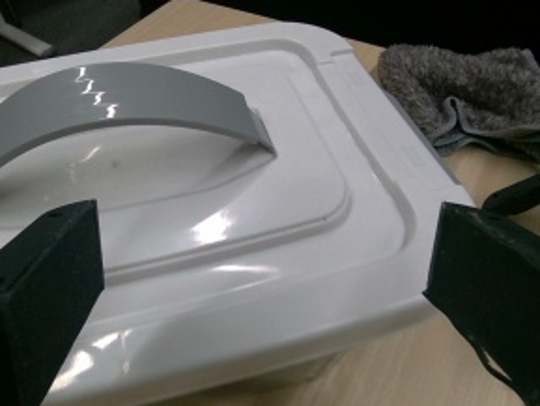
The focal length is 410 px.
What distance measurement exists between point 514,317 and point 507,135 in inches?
11.55

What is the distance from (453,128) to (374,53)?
14.1 cm

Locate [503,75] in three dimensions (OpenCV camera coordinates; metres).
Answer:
(0.177, -0.097, 0.327)

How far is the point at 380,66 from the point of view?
362 mm

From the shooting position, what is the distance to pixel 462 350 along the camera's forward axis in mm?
247

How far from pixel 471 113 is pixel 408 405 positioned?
0.232 m

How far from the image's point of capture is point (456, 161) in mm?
343

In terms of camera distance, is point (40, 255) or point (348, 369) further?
point (348, 369)

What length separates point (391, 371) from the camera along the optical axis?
0.238 metres

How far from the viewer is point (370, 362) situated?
0.241 m

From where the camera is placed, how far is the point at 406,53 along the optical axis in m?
0.347

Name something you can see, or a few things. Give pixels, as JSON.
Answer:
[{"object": "lid", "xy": [227, 210]}]

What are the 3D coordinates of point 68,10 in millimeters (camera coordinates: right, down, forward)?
(-969, -927, 1853)

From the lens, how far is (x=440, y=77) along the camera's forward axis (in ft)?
1.102

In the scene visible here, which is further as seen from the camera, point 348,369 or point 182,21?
point 182,21

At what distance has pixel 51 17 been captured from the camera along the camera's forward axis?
1.811 meters

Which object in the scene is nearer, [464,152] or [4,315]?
[4,315]

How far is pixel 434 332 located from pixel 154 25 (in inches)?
17.54
